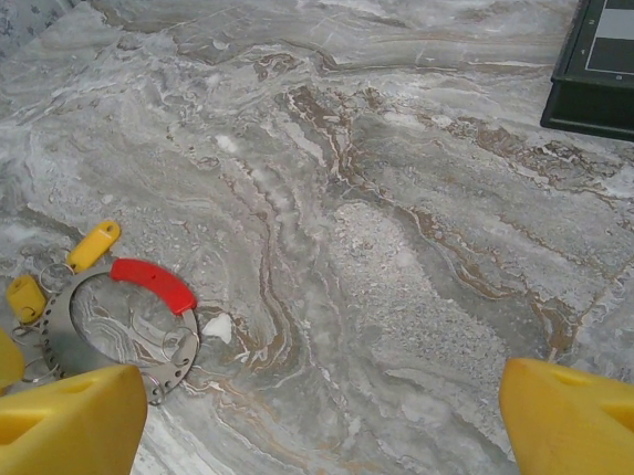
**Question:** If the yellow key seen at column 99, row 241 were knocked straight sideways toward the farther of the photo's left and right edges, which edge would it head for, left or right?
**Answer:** right

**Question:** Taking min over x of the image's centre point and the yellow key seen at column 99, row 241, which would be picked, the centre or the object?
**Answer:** the object

